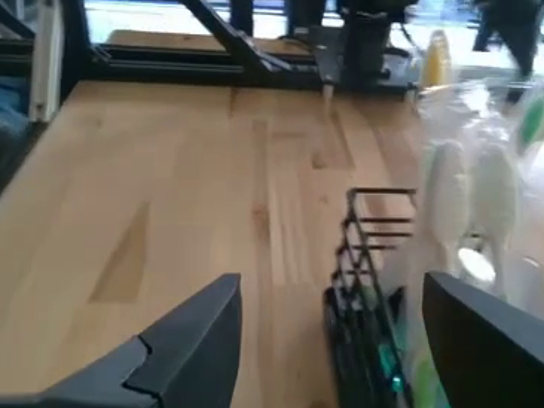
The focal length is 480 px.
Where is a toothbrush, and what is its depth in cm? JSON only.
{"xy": [495, 179], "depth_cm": 15.2}
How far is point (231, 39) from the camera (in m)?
0.58
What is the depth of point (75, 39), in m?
0.55
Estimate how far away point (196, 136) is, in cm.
50.4
